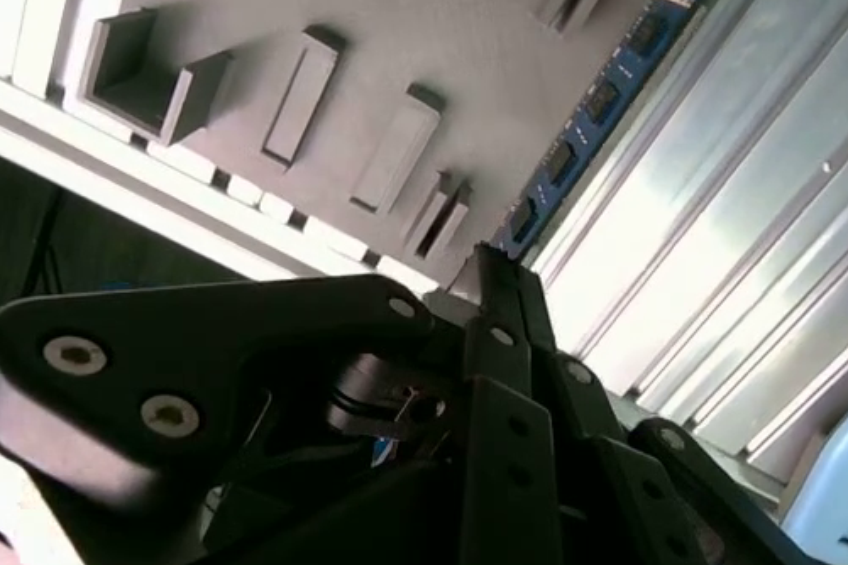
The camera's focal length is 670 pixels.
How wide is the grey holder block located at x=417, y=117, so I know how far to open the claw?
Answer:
Approx. 1.8 cm
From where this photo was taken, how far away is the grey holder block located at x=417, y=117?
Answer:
Approx. 28.0 cm
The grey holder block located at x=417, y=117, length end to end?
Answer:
Approx. 5.7 cm
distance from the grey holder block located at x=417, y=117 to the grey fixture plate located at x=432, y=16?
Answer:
Approx. 4.0 cm
